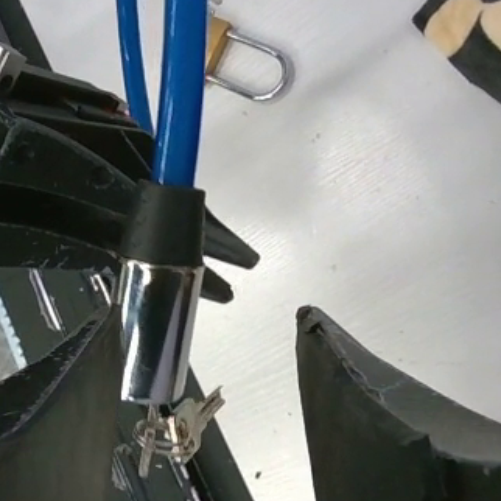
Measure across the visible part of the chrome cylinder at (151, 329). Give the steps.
Physical size ≈ 3.8 cm
Edges: (139, 403), (162, 267)
Size in the image = √((162 − 139)² + (403 − 267)²) = 138 px
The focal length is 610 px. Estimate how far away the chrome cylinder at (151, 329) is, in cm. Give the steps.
Distance = focal length × physical size / size in the image = 610 × 3.8 / 138 = 16.8 cm
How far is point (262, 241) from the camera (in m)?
0.50
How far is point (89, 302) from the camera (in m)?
0.57
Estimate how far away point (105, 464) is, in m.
0.12
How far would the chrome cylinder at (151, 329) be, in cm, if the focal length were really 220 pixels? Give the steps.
Distance = focal length × physical size / size in the image = 220 × 3.8 / 138 = 6.1 cm
